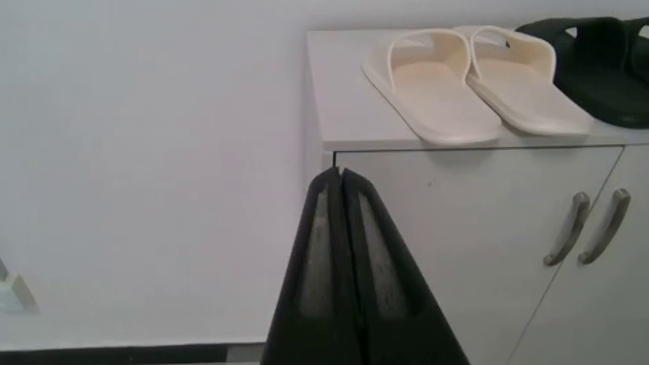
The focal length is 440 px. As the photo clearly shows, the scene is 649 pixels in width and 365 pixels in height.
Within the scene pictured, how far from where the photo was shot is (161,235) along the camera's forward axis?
74.5cm

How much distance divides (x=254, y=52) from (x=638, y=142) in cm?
44.2

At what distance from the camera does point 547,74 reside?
42.5 cm

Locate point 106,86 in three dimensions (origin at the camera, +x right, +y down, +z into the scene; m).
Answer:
(-0.302, -0.133, 0.588)

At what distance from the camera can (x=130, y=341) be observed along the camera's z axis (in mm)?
906

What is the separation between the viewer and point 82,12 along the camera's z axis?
53.4 cm

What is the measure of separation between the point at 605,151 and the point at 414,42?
19.5cm

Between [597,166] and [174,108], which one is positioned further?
[174,108]

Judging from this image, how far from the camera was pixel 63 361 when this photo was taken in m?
0.910

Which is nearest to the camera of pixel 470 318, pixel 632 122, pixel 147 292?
pixel 632 122

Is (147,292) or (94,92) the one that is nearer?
(94,92)

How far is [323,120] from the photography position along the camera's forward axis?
365 mm

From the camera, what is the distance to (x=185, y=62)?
1.915 ft

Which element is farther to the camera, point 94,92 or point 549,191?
point 94,92

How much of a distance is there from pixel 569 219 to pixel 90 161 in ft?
2.101

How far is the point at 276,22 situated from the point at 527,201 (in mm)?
376

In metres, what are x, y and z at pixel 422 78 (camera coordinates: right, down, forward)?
(0.089, -0.096, 0.408)

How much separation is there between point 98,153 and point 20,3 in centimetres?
21.7

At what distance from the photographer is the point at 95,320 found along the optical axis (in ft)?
2.806

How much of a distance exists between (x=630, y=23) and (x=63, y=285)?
0.941 m

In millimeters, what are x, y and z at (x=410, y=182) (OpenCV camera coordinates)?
(72, 0, 374)

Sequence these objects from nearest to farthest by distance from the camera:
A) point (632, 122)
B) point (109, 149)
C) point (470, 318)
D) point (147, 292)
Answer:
1. point (632, 122)
2. point (470, 318)
3. point (109, 149)
4. point (147, 292)

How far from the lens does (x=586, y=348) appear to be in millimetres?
586
